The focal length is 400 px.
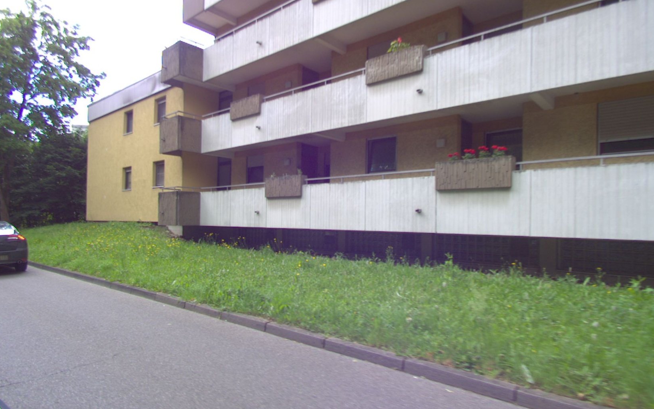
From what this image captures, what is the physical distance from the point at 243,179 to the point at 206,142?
6.53 feet

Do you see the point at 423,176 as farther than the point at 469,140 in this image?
No

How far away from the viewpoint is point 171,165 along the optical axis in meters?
16.5

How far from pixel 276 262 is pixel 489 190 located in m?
5.12

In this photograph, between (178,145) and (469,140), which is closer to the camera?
(469,140)

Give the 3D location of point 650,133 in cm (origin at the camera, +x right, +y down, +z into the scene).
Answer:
(619, -132, 784)

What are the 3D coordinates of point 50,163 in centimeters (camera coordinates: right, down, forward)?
(-1689, -244, 2402)

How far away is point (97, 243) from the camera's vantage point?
41.1 feet

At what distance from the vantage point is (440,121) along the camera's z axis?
10.6 m

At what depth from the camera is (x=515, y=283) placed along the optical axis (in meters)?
6.59

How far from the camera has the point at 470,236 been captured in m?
10.2

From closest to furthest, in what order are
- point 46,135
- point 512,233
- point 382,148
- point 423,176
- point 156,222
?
point 512,233, point 423,176, point 382,148, point 156,222, point 46,135

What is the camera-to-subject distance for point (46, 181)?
78.6 feet

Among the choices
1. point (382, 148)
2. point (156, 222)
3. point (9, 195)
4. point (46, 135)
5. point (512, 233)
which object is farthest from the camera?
point (46, 135)

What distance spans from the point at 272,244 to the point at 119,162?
1045cm

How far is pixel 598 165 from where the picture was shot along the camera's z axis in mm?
8332

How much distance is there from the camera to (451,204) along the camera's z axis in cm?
873

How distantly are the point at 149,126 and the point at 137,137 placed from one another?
4.43 ft

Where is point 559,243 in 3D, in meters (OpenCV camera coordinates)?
(5.06, 0.83, 8.81)

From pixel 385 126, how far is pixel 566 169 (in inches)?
208

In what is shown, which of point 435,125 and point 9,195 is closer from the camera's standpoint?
point 435,125

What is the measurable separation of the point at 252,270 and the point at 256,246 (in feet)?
22.7

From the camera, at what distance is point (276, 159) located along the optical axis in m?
14.7
